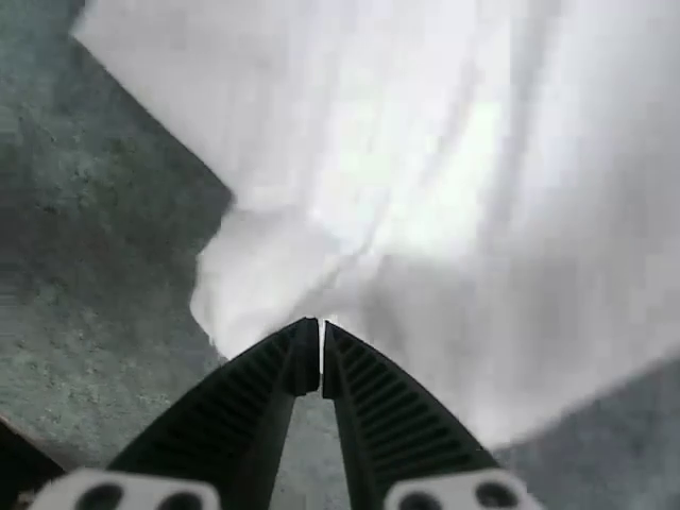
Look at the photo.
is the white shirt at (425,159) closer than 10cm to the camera No.
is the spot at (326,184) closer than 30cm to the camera Yes.
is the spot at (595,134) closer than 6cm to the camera No.
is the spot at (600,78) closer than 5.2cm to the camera No.
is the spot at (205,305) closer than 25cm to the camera Yes.
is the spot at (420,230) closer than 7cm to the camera No.
